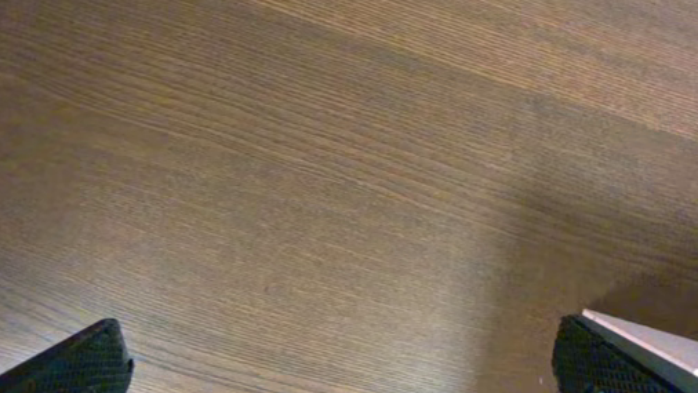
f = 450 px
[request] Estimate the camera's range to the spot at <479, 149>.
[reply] 32.8cm.
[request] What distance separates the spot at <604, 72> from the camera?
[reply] 33.0cm.
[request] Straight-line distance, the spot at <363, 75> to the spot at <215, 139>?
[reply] 11.7cm.
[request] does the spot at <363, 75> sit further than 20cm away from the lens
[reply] Yep.
